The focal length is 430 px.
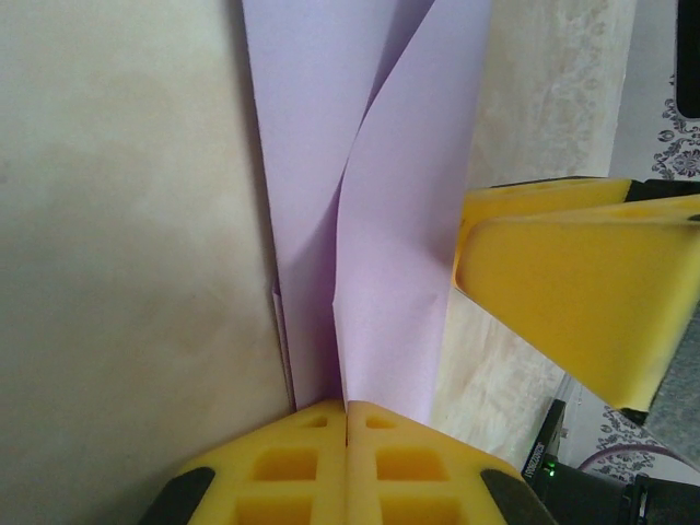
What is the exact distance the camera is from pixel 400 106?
89 mm

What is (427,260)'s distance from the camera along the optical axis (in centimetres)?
10.8

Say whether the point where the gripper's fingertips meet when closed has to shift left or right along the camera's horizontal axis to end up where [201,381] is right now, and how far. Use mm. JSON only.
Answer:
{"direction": "left", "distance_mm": 23}

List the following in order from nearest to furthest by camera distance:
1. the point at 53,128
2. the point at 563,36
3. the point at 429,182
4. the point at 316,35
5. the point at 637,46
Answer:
the point at 53,128 < the point at 316,35 < the point at 429,182 < the point at 563,36 < the point at 637,46

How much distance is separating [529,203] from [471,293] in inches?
1.74

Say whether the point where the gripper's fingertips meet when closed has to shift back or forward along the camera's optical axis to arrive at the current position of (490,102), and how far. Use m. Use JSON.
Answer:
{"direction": "forward", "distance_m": 0.054}

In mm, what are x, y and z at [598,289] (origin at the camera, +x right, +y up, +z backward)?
(43, -4, -72)

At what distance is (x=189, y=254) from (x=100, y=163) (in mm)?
17

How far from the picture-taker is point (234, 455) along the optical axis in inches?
2.67

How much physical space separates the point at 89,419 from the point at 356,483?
0.037m

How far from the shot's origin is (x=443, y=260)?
0.113m

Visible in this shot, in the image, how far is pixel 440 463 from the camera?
6.8 cm

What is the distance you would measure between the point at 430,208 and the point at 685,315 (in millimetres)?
54

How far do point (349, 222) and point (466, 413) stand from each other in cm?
13.7

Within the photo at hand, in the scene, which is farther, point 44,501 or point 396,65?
point 396,65

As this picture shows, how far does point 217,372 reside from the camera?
0.233 feet

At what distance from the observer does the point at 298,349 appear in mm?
84

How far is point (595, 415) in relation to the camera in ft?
2.058

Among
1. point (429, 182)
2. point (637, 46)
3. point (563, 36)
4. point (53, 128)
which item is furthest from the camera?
point (637, 46)

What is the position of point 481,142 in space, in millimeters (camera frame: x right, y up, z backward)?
(48, 43, -148)

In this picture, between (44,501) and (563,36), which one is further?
(563,36)

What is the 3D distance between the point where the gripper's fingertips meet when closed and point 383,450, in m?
0.024

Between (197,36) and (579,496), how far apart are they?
0.402 m

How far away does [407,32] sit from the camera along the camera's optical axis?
8.6 cm

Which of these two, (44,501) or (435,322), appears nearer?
(44,501)

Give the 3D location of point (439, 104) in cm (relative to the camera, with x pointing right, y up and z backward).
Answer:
(2.2, 3.7, -9.7)

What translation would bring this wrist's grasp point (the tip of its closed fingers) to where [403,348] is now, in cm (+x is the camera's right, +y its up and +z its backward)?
(1.4, 1.3, -1.5)
